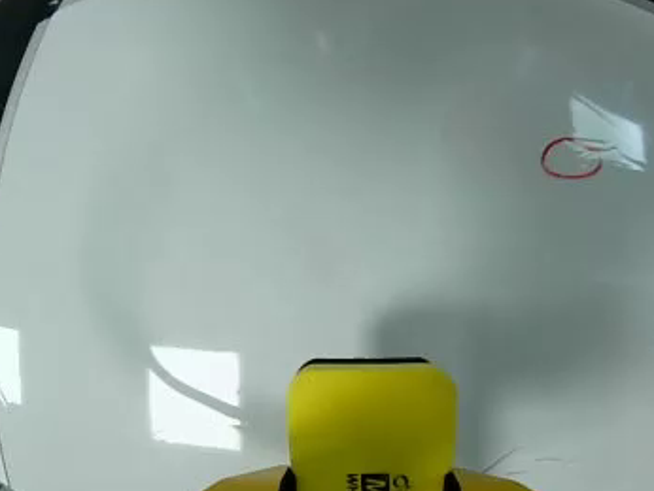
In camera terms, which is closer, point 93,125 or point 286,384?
point 286,384

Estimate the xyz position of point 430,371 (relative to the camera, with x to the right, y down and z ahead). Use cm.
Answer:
(2.6, 3.2, 9.6)

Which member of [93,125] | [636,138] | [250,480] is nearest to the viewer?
[250,480]

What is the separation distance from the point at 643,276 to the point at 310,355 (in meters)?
0.184

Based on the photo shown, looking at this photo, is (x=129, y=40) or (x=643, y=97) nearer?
(x=643, y=97)

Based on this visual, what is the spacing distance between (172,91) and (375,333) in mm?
173

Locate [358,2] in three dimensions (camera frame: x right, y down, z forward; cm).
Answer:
(1.4, -14.4, 20.4)

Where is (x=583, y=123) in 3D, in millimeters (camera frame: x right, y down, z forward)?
(138, -73, 181)

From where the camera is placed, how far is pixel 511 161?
182mm

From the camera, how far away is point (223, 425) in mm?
178

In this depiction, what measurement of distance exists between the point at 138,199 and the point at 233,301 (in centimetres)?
7.9

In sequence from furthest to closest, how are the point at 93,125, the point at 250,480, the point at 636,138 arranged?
the point at 93,125 > the point at 636,138 > the point at 250,480

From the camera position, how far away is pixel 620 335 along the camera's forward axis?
0.540 ft

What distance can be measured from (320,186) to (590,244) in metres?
0.140

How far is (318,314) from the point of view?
0.181m

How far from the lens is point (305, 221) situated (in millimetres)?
187

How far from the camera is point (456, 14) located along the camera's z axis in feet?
0.647

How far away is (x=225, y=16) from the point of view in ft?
0.693

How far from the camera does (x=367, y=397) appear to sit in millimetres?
95

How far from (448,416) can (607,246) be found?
0.483 feet

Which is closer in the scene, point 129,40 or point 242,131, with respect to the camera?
point 242,131

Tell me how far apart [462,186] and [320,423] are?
0.133 m

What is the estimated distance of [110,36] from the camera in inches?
8.68
